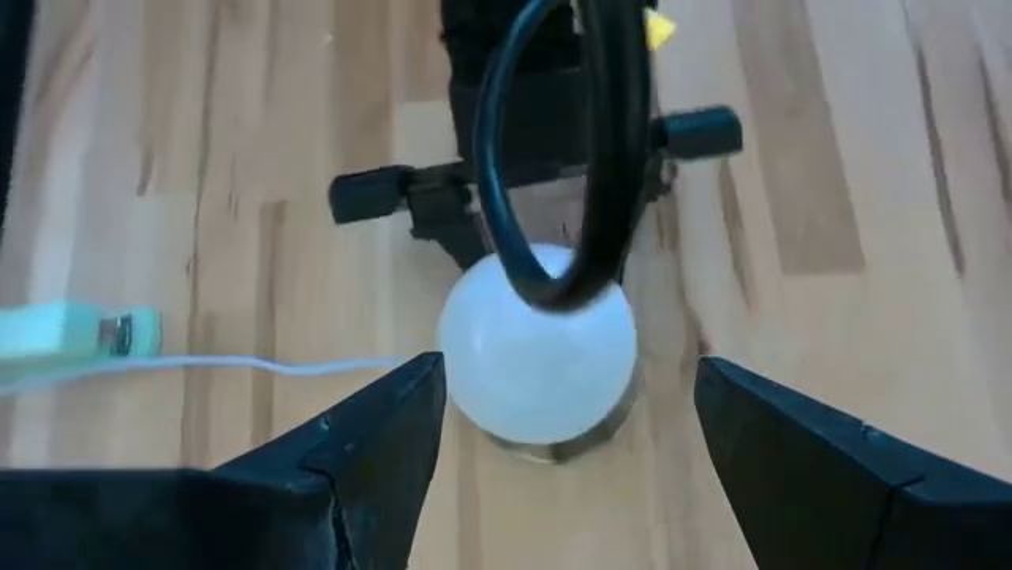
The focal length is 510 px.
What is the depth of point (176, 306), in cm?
31.9
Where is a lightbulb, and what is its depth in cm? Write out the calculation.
Pixel: (539, 364)
Edge pixels: (438, 333), (630, 379)
Apparent size = √((630 − 438)² + (379 − 333)²) = 197 px
Real size ≈ 5.8 cm
Depth = focal length × real size ÷ apparent size = 510 × 5.8 ÷ 197 = 15.0 cm
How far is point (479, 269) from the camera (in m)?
0.15
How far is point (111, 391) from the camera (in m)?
0.31
